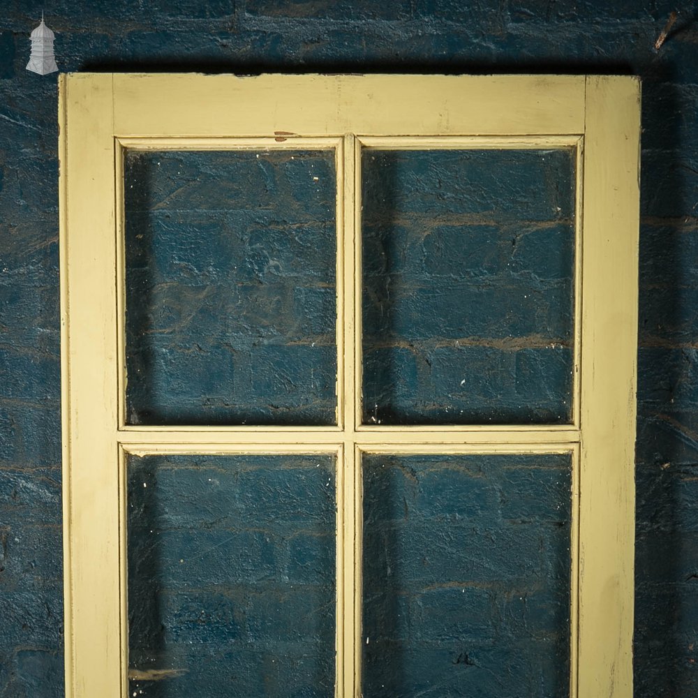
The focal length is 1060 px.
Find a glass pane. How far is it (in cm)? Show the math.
Pixel: (468, 287)
Edges: (464, 423), (470, 151)
Size in the image = √((470 − 464)² + (423 − 151)²) = 272 px
Actual size ≈ 33.0 cm
Depth = focal length × actual size / size in the image = 1060 × 33.0 / 272 = 128.6 cm
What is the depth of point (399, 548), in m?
1.29
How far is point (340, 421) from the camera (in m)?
1.26
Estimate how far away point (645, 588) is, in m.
1.33
